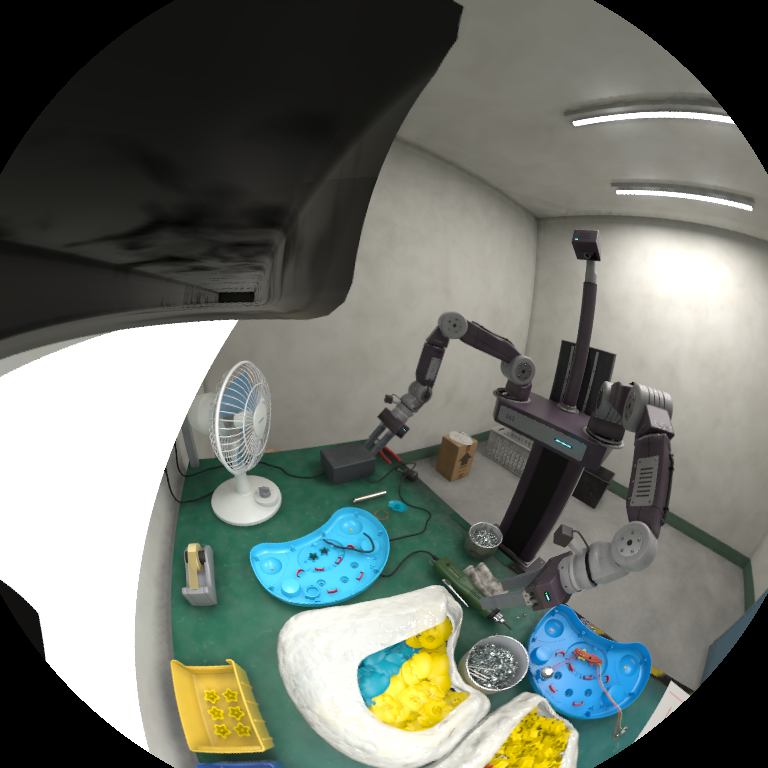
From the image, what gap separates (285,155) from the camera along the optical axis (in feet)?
0.070

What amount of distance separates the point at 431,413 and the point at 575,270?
206.1cm

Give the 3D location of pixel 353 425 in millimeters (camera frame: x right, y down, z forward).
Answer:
(-218, 297, 1862)

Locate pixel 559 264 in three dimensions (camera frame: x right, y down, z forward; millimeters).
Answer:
(1826, -1243, 2122)

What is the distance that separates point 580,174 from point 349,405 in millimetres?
2522

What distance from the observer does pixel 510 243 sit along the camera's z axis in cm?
210.6

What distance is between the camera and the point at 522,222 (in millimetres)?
2116

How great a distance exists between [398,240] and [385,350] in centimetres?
77.1

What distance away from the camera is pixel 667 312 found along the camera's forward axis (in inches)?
47.88

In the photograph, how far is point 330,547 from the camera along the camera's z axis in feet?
1.711

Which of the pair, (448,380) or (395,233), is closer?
(395,233)

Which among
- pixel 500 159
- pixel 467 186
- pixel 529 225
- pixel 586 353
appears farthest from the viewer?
pixel 529 225

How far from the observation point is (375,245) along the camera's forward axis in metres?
1.535

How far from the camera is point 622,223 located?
4.561 ft

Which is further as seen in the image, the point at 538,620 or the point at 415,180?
the point at 415,180

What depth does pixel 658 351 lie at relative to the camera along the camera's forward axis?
134.5 cm

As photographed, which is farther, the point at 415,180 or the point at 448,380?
the point at 448,380

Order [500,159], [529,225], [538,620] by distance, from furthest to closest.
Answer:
[529,225]
[500,159]
[538,620]

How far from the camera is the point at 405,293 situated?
1.746 meters

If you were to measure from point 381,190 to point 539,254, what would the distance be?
1.948 m

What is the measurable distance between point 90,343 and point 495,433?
8.449 ft

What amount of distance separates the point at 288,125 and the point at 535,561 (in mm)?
1502

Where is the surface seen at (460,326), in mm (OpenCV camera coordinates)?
(240, -180, 789)
